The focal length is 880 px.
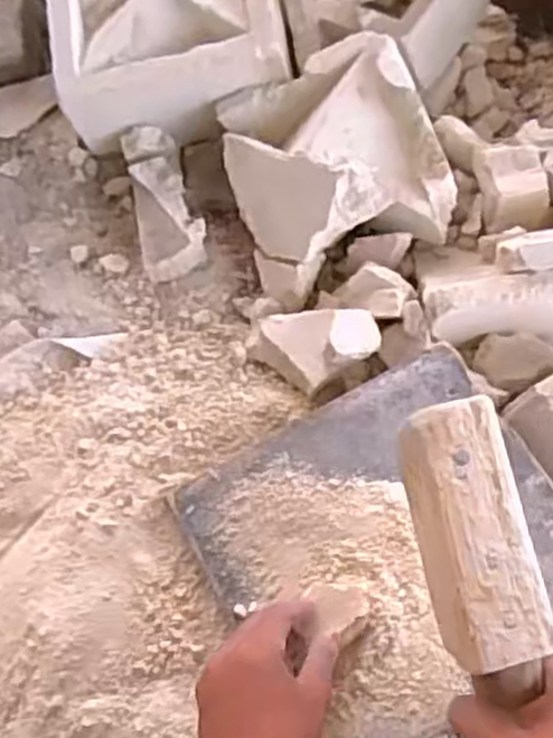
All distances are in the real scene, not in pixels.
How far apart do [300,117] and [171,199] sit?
13.4 centimetres

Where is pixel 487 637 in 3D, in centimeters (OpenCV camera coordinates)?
(10.8, 13.8, 43.4)

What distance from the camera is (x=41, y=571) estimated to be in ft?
2.01

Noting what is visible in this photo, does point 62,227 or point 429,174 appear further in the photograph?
point 62,227

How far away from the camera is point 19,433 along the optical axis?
70.1cm

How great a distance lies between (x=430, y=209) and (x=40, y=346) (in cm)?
34.3

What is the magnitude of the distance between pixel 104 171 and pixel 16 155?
84mm

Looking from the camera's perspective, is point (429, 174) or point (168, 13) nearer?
point (429, 174)

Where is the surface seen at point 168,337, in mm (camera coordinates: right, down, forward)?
(-90, -25, 756)

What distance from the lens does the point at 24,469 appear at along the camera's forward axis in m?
0.67

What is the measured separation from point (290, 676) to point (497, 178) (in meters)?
0.46

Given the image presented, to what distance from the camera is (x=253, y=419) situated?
2.260 feet

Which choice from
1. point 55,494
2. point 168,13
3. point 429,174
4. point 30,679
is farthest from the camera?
point 168,13

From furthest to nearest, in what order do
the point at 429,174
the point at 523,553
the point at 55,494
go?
the point at 429,174 > the point at 55,494 > the point at 523,553

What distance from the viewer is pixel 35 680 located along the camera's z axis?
1.915ft

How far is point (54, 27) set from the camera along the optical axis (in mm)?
819

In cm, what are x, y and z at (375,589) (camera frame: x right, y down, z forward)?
(6.8, 15.2, 59.2)

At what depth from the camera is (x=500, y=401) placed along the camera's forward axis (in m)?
0.68

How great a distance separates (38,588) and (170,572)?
90 millimetres

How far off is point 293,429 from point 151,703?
0.22 meters

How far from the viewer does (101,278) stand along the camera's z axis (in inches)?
31.74

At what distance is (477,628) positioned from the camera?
0.43 meters

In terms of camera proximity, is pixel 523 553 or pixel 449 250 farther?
pixel 449 250
